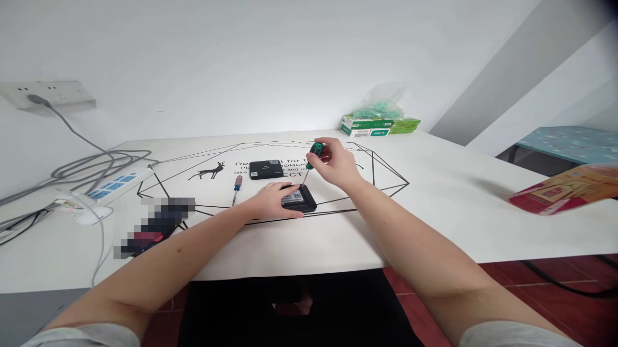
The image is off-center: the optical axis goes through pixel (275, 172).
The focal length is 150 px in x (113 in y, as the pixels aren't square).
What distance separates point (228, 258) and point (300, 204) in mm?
199

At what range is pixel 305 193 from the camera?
0.394 metres

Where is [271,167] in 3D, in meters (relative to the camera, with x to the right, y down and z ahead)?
(-0.015, -0.024, 0.508)

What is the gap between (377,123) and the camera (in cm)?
70.5

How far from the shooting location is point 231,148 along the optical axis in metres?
0.693

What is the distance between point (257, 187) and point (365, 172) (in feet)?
1.159

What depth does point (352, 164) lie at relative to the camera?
0.288m

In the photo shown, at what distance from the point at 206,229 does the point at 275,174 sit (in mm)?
273

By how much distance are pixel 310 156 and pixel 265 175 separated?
206mm

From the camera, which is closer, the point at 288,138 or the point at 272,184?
the point at 272,184

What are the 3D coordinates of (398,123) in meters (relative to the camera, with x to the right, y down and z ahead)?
(0.579, -0.306, 0.716)

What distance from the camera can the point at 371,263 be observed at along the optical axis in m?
0.271

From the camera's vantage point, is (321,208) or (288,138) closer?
(321,208)

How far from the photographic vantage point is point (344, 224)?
0.332m

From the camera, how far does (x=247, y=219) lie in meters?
0.316

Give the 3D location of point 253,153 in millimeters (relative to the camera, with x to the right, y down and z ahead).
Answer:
(-97, -110, 649)

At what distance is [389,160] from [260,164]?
47.3 centimetres

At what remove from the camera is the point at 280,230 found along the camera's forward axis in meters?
0.325

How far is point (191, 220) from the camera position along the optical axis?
363 millimetres

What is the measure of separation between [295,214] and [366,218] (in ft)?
0.445
